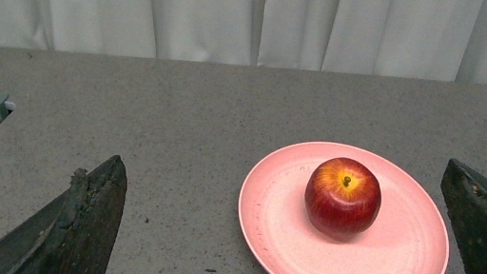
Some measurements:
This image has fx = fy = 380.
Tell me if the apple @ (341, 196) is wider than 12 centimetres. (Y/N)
N.
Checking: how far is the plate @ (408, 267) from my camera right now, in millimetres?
385 millimetres.
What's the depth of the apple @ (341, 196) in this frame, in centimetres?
37.9 centimetres.
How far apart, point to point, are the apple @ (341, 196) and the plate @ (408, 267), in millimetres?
103 millimetres.
